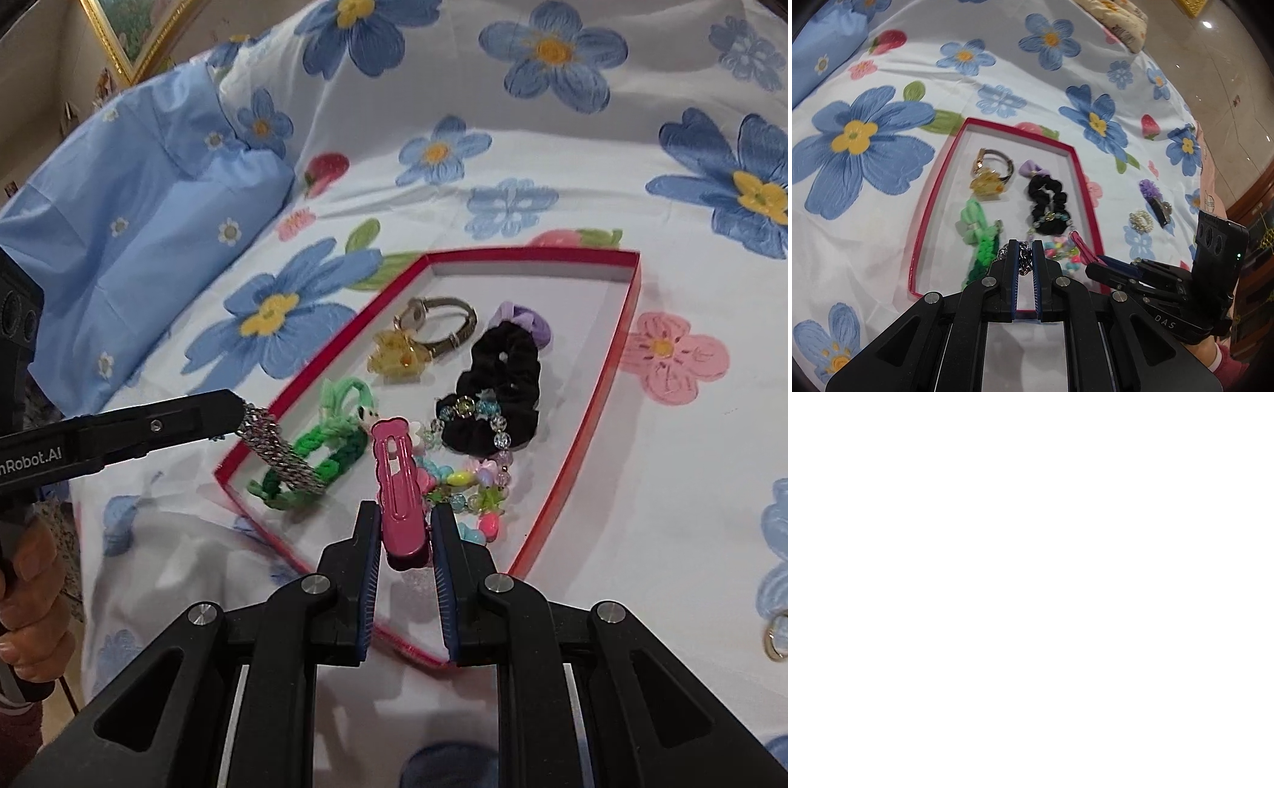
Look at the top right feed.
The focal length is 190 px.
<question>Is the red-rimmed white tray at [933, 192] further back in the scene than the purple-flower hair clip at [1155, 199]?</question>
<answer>No.</answer>
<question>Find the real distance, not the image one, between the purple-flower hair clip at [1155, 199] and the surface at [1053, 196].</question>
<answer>Approx. 356 mm.</answer>
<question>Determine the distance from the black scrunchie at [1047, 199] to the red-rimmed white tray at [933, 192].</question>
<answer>Approx. 146 mm.</answer>
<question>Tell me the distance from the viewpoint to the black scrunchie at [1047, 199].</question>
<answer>Approx. 253 mm.</answer>
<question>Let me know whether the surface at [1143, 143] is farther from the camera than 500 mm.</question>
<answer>Yes.</answer>
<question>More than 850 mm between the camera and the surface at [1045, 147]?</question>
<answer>No.</answer>
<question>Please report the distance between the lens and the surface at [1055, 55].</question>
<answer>Approx. 390 mm.</answer>
